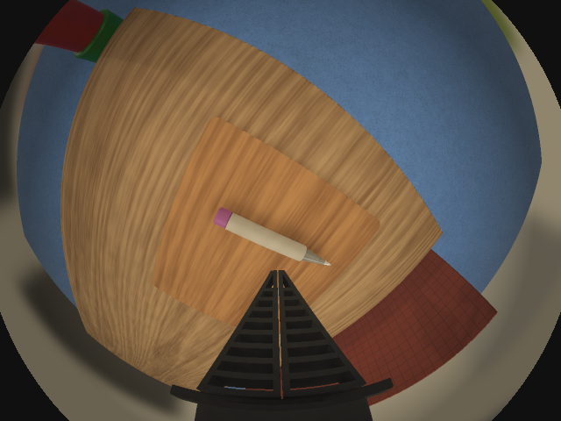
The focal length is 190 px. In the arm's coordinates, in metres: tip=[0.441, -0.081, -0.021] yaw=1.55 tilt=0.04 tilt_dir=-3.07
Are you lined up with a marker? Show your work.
Marker: at (266, 237)
Going straight down, the gripper lands at: (277, 246)
Offset right in the image ≈ -0.011 m
Offset up in the image ≈ 0.010 m
Image right, in the arm's axes = (cos(yaw), sin(yaw)) = (cos(1.55), sin(1.55)) = (0.021, 1.000)
Image up, in the arm's axes = (-sin(yaw), cos(yaw)) = (-1.000, 0.021)
Move = offset right × image right + offset up × image up = -0.011 × (0.021, 1.000) + 0.010 × (-1.000, 0.021) = (-0.010, -0.011) m
New position = tip + move = (0.441, -0.081) + (-0.010, -0.011) = (0.431, -0.092) m
Length of the move = √((-0.010)² + (-0.011)²) = 0.015 m
Lined up (within 0.02 m)? 0.015 < 0.02, so yes
